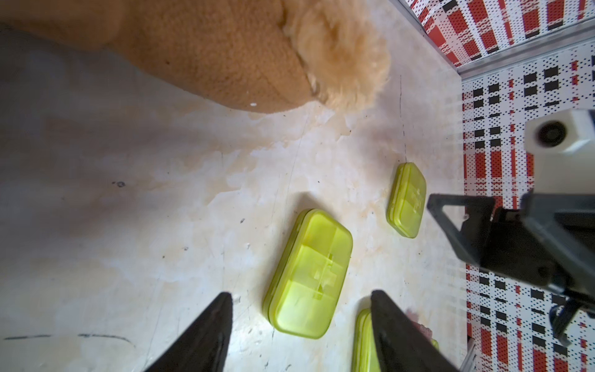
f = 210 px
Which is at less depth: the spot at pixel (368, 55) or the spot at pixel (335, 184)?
spot at pixel (368, 55)
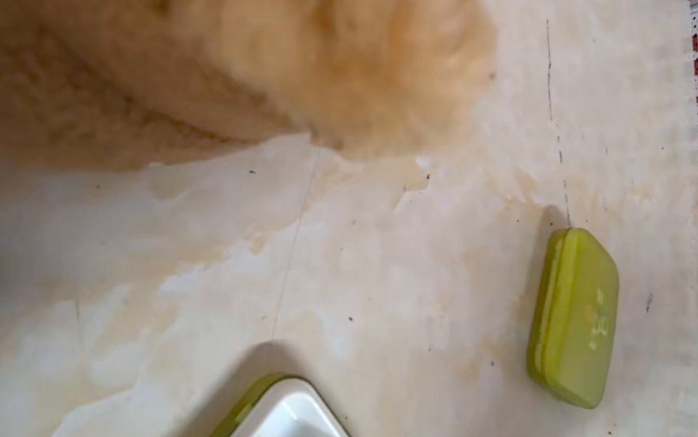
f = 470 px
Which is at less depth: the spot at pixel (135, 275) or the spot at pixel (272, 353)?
spot at pixel (135, 275)
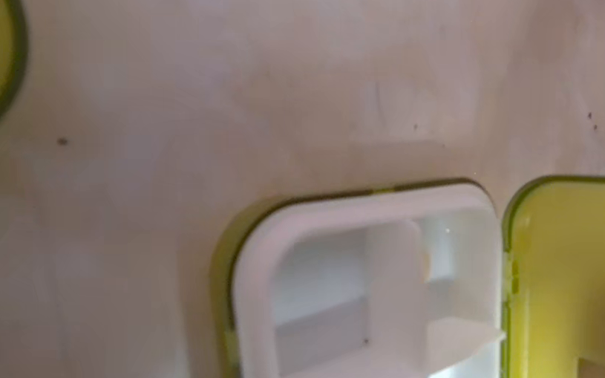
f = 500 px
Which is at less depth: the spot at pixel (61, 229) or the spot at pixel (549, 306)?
spot at pixel (61, 229)
